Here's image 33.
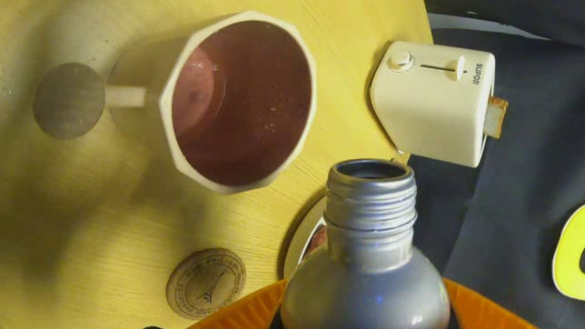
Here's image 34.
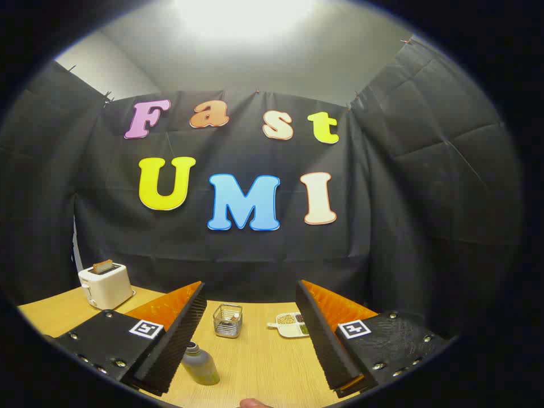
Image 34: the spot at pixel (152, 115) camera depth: 82.6 cm.
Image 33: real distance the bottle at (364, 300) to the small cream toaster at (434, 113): 32.8 cm.
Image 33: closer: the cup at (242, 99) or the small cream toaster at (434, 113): The cup.
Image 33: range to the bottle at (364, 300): 8.3 cm.
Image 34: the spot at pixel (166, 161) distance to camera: 79.9 cm.
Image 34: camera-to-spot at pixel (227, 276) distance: 75.6 cm.
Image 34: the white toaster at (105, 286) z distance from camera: 36.0 cm.
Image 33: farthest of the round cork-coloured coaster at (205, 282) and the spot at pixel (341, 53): The spot at pixel (341, 53).
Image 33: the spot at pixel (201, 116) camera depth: 20.3 cm.
